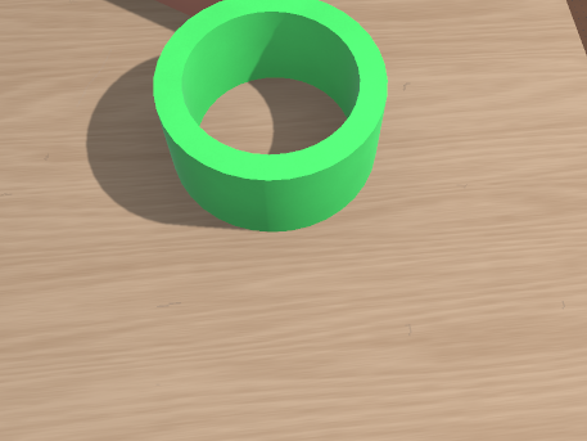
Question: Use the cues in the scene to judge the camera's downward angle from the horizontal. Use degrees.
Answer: 64

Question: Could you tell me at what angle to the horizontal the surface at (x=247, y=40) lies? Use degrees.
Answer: 90

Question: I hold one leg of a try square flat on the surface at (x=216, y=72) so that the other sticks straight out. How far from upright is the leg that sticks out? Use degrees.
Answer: 90

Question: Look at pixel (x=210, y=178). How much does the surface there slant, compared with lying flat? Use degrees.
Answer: 90

